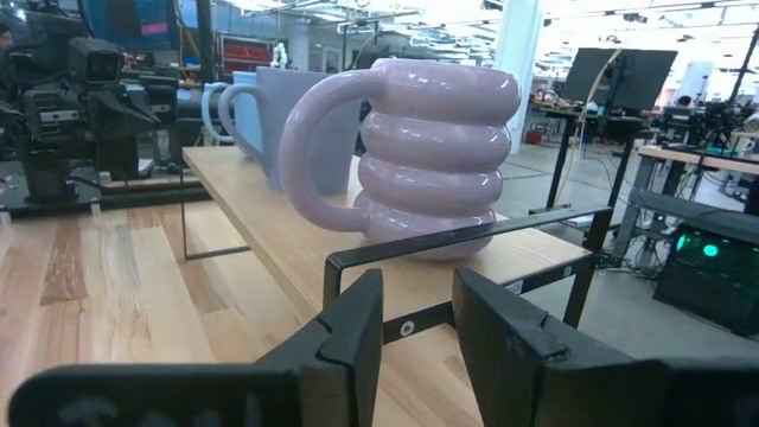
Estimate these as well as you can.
Question: left or right to line up w/ the purple mug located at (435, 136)?
Answer: right

Question: How far does the arm still need to advance before the fingertips are even with the purple mug?
Answer: 4.0 in

Question: How much up-down offset separates the purple mug from the TCP's approach line in the tool frame?
Answer: up 1.0 in

